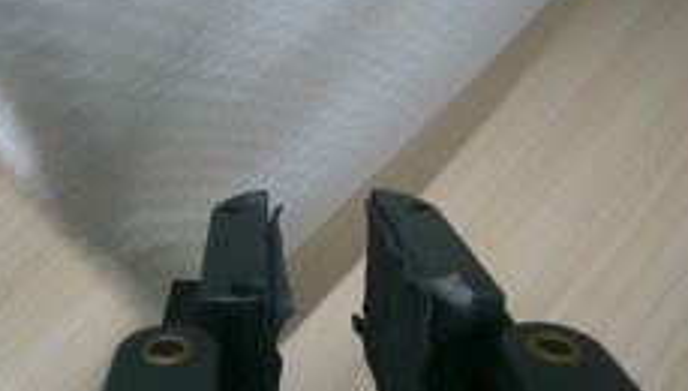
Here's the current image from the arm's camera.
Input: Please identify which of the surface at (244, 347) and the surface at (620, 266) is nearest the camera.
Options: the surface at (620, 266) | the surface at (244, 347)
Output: the surface at (244, 347)
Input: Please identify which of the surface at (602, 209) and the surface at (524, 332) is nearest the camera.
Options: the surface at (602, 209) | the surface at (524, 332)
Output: the surface at (524, 332)
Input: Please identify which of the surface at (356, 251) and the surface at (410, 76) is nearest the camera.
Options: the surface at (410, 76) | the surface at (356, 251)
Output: the surface at (356, 251)
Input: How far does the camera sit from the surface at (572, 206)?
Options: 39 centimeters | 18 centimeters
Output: 18 centimeters
